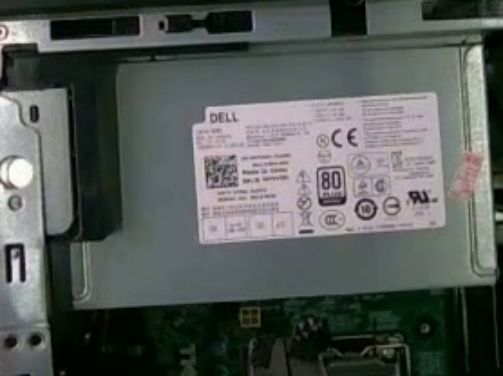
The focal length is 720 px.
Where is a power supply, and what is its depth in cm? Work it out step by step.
Pixel: (279, 185)
Edges: (120, 182), (472, 161)
Size in pixels = sqrt((472 - 120)^2 + (182 - 161)^2) = 353 px
Real size ≈ 11.0 cm
Distance = focal length * real size / size in pixels = 720 * 11.0 / 353 = 22.4 cm
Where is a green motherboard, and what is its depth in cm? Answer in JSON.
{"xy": [207, 358], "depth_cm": 36.0}
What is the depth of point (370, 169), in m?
0.224
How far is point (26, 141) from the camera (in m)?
0.208
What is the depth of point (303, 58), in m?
0.224
